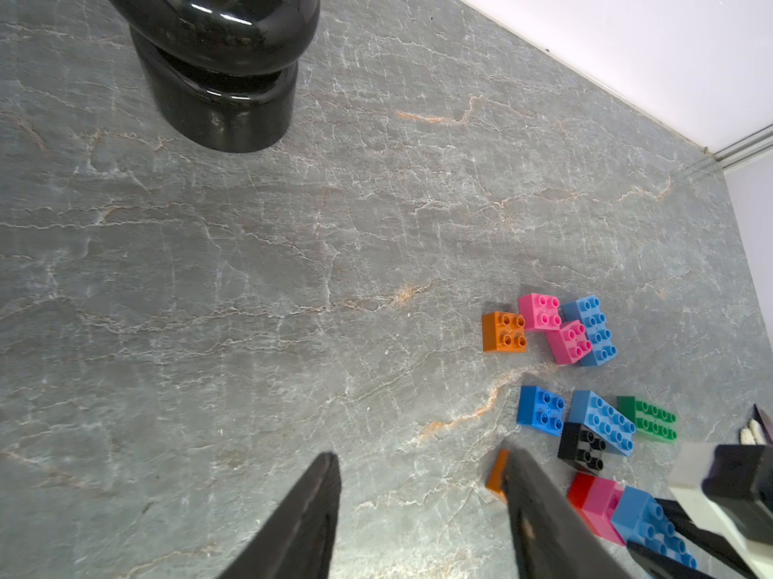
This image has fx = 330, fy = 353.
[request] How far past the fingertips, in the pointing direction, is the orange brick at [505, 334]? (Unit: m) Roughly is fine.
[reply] 0.17 metres
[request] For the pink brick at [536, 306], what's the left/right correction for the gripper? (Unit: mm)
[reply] Right 113 millimetres
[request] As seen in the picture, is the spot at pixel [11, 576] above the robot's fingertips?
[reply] No
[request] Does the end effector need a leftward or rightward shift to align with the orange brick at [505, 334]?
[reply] Right
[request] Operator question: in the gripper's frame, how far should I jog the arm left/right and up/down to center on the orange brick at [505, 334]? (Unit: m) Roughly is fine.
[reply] Right 0.08 metres, down 0.07 metres
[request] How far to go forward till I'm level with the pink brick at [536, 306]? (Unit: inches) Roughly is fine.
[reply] 8 inches
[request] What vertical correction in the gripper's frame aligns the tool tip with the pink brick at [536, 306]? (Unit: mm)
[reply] Down 68 millimetres
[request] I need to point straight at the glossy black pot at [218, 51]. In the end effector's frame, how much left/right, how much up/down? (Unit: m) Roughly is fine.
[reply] Left 0.10 metres, up 0.11 metres
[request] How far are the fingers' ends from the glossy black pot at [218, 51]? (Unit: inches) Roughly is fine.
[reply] 8 inches
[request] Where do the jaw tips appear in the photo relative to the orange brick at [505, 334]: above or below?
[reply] Below
